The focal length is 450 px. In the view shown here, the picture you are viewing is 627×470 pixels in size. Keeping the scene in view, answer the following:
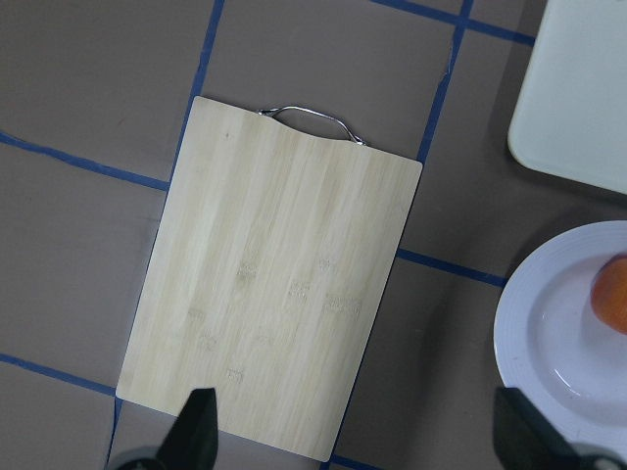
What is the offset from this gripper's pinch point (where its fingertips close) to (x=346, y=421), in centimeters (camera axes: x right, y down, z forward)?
(1.9, 14.4, 32.8)

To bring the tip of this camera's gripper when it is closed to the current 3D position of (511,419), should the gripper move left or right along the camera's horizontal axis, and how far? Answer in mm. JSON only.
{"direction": "right", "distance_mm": 45}

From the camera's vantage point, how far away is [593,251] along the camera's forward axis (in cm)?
43.4

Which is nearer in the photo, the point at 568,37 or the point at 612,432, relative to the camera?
the point at 568,37

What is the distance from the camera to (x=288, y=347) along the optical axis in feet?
1.56

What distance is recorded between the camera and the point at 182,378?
48.4 centimetres

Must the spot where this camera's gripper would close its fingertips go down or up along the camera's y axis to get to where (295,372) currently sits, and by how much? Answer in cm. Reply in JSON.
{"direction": "down", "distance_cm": 8.8}

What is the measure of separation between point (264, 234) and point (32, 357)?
29.6 centimetres

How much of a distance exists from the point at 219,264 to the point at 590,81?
0.41 metres

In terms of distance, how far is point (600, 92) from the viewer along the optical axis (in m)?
0.45

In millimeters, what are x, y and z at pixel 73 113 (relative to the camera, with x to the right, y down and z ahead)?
(-255, -127, 473)

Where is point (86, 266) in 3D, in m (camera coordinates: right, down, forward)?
(-0.249, 0.035, 0.488)

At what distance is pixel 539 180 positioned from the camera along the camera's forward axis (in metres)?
0.46

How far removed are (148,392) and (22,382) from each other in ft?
0.49

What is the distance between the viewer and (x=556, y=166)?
0.45m

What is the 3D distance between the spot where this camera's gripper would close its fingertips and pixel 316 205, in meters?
0.32

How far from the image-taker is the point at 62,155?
1.568 feet

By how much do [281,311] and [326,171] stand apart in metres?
0.15

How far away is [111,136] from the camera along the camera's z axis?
18.63 inches

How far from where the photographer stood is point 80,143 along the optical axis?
18.73 inches

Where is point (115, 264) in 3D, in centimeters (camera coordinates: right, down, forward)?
(-21.7, 3.3, 48.6)

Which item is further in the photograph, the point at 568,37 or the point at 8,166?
the point at 8,166

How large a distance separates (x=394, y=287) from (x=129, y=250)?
0.930 ft

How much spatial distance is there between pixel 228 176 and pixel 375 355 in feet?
0.80
